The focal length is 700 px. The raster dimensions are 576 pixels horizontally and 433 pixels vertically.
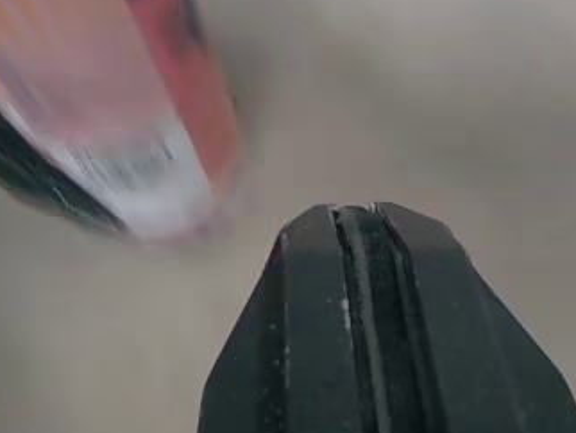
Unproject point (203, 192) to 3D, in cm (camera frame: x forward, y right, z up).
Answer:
(21.3, -2.6, 0.8)

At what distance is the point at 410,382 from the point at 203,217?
16.1 centimetres

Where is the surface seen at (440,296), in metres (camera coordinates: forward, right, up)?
(0.070, 0.015, -0.008)

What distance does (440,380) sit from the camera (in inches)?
2.44

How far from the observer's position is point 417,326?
0.07m

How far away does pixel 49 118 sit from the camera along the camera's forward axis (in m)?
0.17

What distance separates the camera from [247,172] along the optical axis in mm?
231

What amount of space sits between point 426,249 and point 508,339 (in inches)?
0.51

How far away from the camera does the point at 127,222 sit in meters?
0.21

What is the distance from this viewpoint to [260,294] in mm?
75

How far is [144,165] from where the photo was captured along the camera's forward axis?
0.634 feet

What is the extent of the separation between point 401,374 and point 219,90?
0.496 feet

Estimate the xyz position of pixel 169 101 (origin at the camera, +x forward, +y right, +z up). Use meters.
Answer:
(0.182, -0.031, 0.030)

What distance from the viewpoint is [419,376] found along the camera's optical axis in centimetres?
6.4

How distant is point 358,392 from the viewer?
6.2 cm
